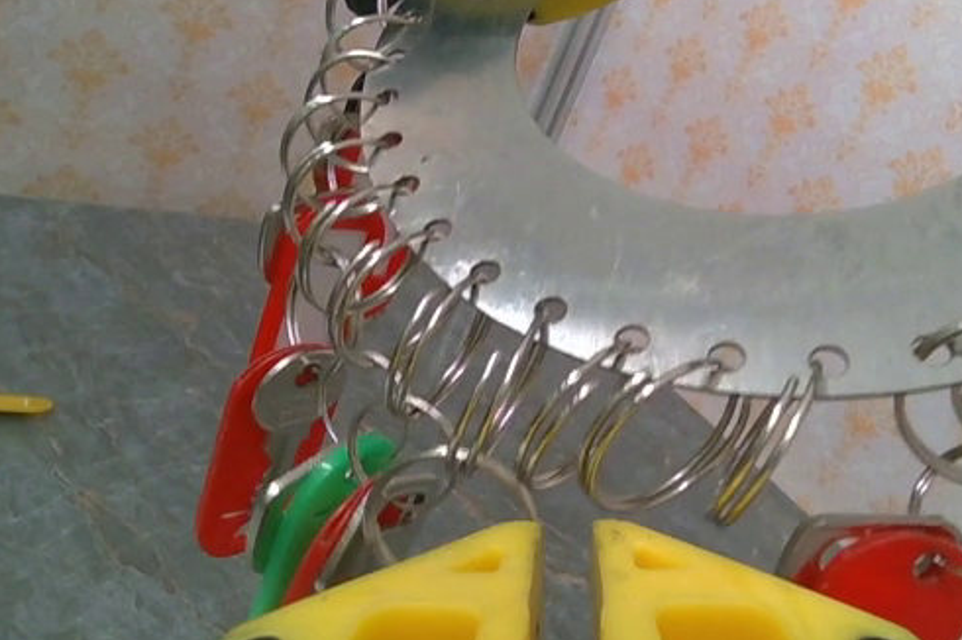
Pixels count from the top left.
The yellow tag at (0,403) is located 429 mm from the end effector's fingertips.
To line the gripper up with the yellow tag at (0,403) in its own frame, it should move 299 mm left and 166 mm down.
